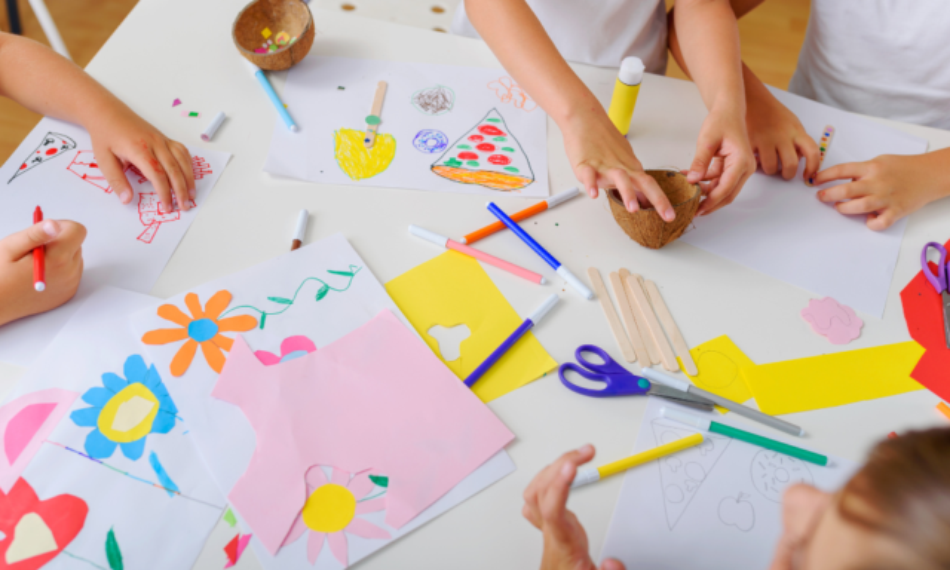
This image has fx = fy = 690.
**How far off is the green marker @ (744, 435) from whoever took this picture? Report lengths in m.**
Close to 0.535 meters.

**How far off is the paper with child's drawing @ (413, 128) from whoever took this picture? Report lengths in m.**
Close to 0.725 meters.

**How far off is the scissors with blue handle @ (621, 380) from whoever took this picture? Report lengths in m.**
Close to 0.553 meters.

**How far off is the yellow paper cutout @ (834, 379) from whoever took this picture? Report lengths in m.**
Close to 0.579 meters.

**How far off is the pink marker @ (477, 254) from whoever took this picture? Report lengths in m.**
Close to 0.623 meters.

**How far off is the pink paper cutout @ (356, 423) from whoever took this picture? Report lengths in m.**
Close to 0.521 meters.

